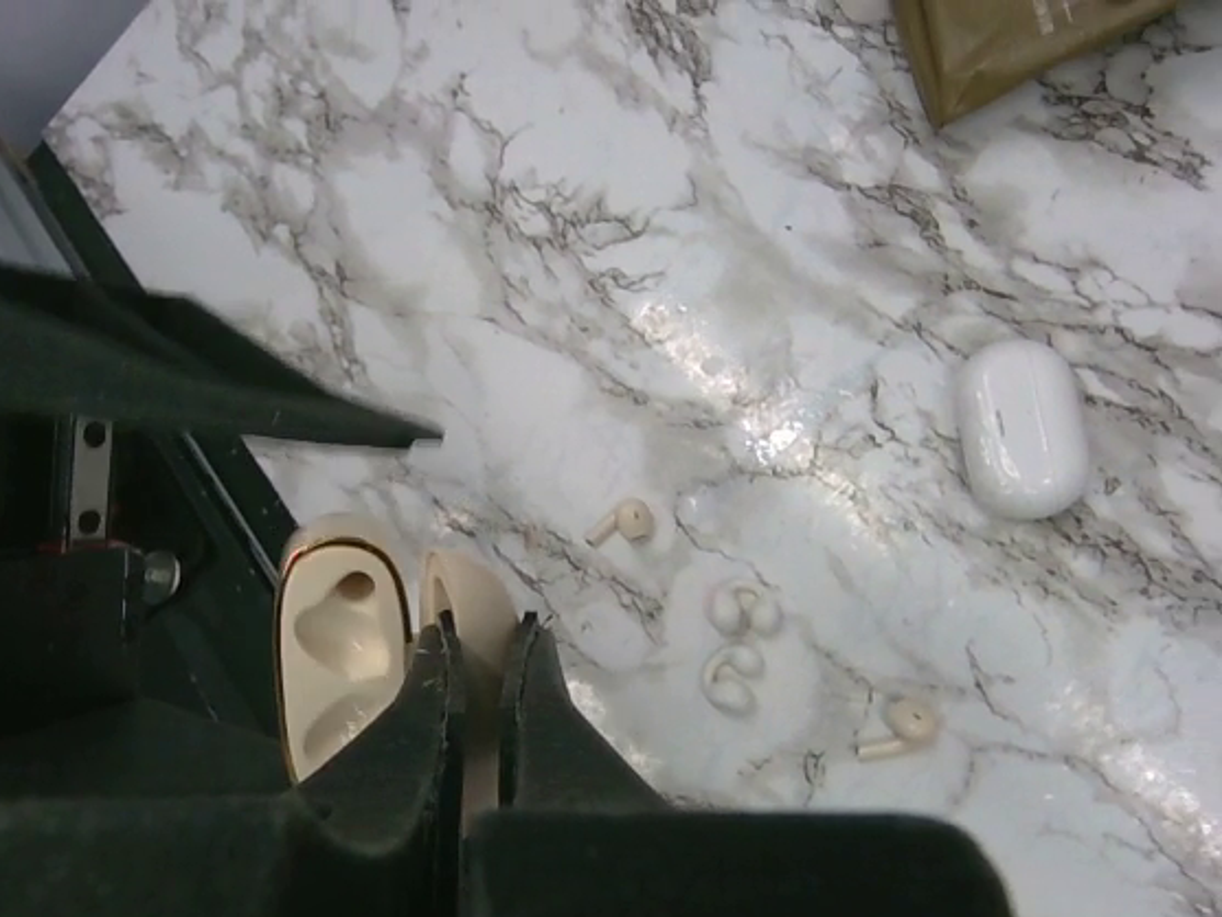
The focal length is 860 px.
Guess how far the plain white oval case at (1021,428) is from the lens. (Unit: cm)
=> Estimated at 30.6 centimeters.
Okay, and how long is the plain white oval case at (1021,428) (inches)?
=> I'd say 2.6 inches.
